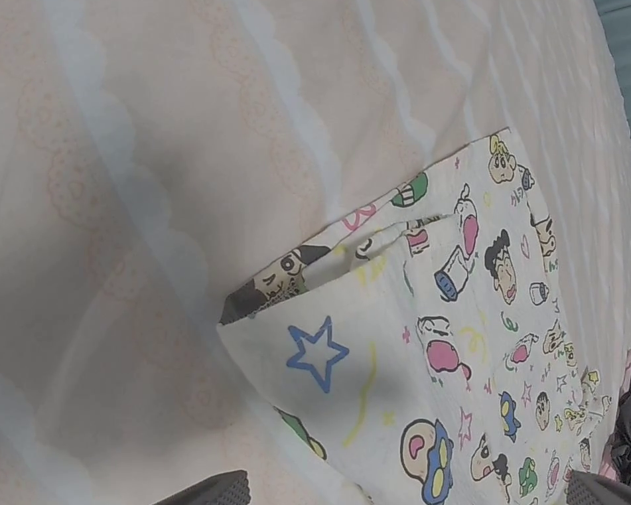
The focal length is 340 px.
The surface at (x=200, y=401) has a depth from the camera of 12.3 cm.
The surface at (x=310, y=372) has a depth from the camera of 11.9 cm.
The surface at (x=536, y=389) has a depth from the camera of 28.9 cm.
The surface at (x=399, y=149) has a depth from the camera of 19.5 cm.
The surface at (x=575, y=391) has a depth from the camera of 33.4 cm.
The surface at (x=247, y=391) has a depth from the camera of 13.3 cm.
